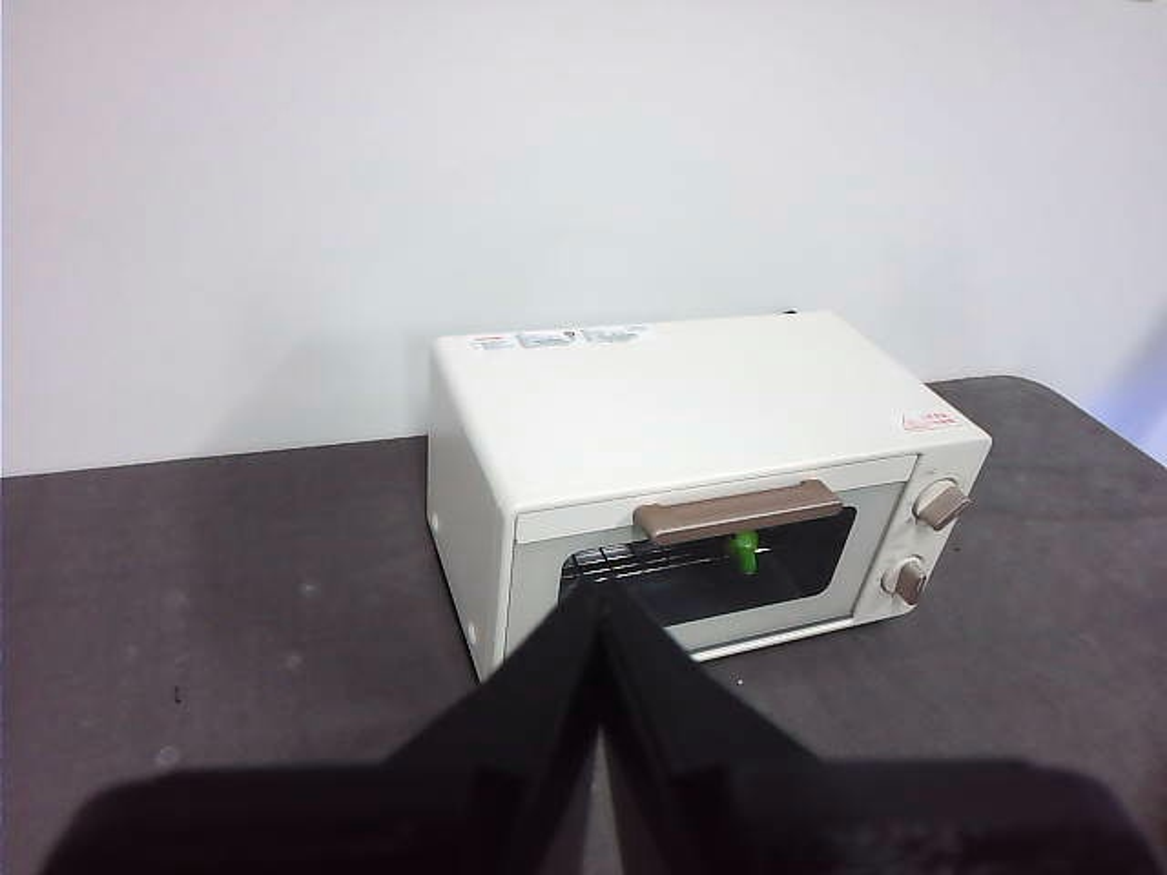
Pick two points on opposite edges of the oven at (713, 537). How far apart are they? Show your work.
True size ~ 26.7 cm
Opposite edges: (697, 321), (722, 654)
Size in pixels = sqrt((722 - 697)**2 + (654 - 321)**2) = 334 px
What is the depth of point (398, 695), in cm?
59.8
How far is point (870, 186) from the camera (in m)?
0.893
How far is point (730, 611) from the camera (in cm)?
61.8
